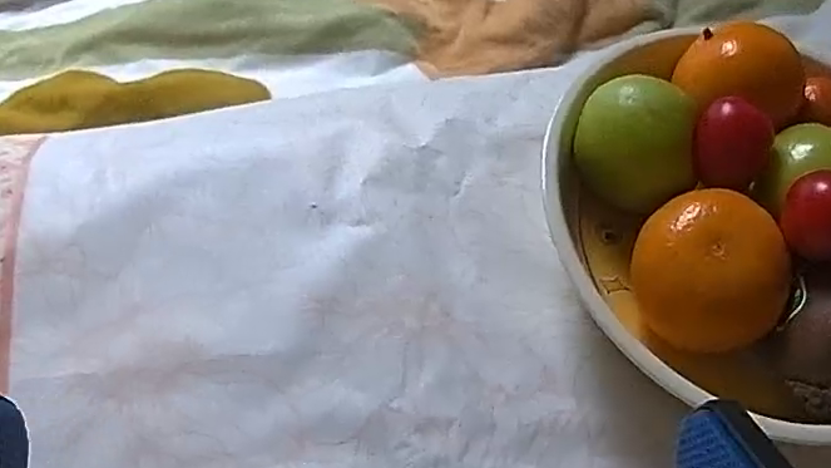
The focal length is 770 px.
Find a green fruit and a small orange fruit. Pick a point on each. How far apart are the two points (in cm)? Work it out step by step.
Green fruit: pixel (633, 134), depth ≈ 27.1 cm
Small orange fruit: pixel (710, 259), depth ≈ 23.3 cm
Difference across the image ≈ 4.5 cm
Depth difference = 27.1 - 23.3 = 3.8 cm
Distance = sqrt(difference across the image^2 + depth difference^2) = sqrt(4.5^2 + 3.8^2) = 5.9 cm
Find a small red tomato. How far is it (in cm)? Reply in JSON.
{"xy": [731, 141], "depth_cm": 26.0}
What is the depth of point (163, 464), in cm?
24.4
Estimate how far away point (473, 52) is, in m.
0.63
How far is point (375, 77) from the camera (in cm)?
61.2
